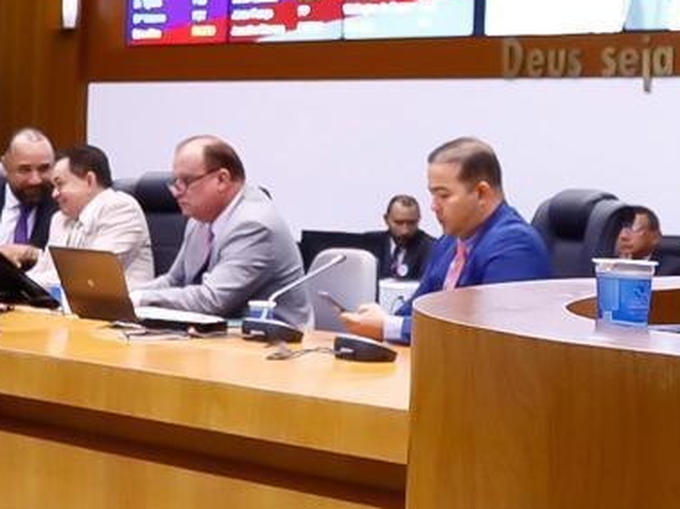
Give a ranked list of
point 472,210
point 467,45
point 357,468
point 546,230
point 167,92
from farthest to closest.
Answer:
1. point 167,92
2. point 467,45
3. point 546,230
4. point 472,210
5. point 357,468

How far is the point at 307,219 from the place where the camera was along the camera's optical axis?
30.7ft

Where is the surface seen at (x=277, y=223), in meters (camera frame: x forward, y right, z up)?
(4.88, -0.18, 0.09)

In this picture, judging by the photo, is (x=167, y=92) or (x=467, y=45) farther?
(x=167, y=92)

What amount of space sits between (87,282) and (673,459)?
7.96 ft

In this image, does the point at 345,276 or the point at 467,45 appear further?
the point at 467,45

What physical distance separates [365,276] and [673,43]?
3459 mm

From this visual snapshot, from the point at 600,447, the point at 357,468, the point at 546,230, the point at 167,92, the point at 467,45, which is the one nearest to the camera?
the point at 600,447

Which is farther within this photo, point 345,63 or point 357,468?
point 345,63

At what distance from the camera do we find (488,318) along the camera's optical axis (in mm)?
1626

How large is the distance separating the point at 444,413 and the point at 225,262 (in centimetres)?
325

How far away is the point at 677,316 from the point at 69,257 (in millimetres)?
1867

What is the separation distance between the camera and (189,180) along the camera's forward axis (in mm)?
4918

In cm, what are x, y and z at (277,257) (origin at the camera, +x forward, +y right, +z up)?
(488, -18, -1)

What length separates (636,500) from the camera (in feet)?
4.48

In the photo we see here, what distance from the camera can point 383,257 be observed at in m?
7.99

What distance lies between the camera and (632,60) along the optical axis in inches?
302

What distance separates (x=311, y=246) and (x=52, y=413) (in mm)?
5669

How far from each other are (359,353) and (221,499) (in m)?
0.35

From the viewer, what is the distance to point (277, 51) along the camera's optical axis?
9414mm

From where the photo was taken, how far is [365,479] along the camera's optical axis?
7.50ft

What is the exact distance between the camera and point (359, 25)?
8.99 metres

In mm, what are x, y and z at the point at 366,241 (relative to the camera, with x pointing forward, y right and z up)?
(8087, 132, 66)
